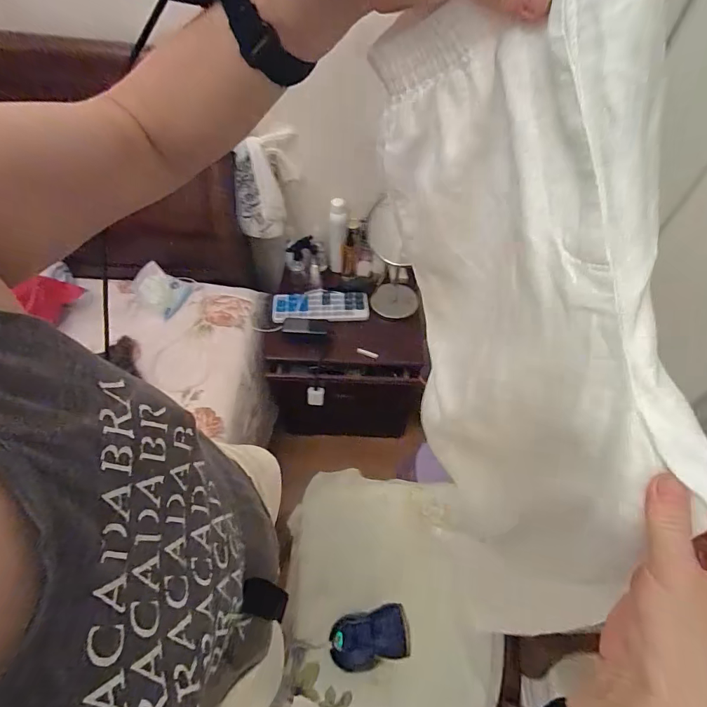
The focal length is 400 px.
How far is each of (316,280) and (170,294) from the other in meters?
0.45

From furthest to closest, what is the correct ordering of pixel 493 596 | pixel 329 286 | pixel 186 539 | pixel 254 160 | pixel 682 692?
pixel 329 286
pixel 254 160
pixel 493 596
pixel 186 539
pixel 682 692

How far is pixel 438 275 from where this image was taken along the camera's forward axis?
0.40 meters

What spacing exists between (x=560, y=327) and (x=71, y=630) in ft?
1.07

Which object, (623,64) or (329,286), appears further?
(329,286)

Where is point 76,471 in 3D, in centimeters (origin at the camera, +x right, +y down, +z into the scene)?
(-14.8, 6.3, 21.7)

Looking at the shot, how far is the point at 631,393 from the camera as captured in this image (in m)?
0.24

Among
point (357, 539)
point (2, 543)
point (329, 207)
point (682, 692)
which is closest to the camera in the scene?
point (2, 543)

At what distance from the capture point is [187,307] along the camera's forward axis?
48.32 inches

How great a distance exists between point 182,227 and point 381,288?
636 mm

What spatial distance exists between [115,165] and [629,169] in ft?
1.11

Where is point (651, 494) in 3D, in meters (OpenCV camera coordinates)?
(0.177, 0.083, 0.240)

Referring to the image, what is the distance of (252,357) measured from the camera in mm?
1198

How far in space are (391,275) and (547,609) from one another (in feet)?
3.19

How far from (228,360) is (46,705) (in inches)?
39.35

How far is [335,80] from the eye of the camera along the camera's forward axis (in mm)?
883

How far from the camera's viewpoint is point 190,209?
115.0 cm

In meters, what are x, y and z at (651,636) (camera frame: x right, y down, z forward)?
(0.155, 0.147, 0.210)

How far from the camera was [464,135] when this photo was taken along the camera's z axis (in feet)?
0.92

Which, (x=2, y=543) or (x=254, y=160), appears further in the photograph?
(x=254, y=160)

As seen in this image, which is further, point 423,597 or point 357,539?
point 357,539

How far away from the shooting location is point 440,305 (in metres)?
0.43

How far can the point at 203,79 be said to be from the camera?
1.053 ft
